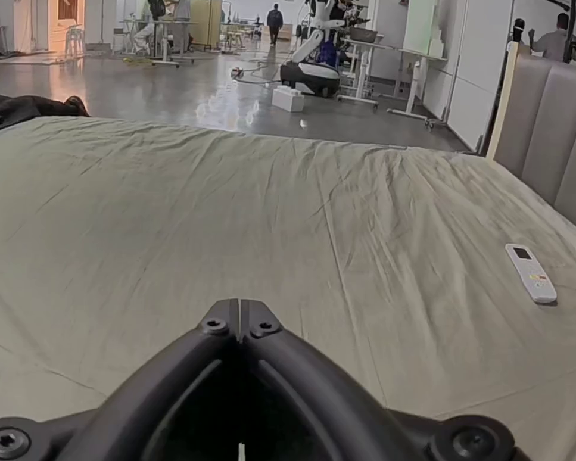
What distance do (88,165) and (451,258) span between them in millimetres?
707

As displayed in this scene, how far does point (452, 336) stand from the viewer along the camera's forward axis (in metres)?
0.384

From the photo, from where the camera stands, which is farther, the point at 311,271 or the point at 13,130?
the point at 13,130

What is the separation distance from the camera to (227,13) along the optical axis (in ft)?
19.454

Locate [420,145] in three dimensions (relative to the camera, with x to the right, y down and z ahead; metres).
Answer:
(1.147, -0.682, 2.710)

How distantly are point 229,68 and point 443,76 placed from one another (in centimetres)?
333.8

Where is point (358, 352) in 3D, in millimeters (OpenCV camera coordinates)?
(79, 135, 358)

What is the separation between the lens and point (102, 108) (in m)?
2.712

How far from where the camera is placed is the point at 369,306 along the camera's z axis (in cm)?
41.8

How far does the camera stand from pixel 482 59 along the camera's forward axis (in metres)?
2.302

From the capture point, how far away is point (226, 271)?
43.4 centimetres

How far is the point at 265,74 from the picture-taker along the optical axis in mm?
4666

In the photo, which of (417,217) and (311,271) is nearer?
(311,271)

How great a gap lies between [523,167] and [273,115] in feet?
7.954

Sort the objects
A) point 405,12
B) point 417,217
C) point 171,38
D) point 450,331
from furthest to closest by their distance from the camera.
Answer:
point 171,38 > point 405,12 > point 417,217 > point 450,331

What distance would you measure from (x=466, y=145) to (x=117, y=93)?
361.2 centimetres

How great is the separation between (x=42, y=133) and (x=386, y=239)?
887 mm

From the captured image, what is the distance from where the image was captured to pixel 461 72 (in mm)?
2772

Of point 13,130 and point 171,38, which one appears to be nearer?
point 13,130

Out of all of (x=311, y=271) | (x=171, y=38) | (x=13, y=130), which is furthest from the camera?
(x=171, y=38)

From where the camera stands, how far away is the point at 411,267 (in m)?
0.489

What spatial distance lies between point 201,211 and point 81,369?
32.7 centimetres

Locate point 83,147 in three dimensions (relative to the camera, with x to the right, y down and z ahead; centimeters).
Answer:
(-48.5, -18.2, 68.3)
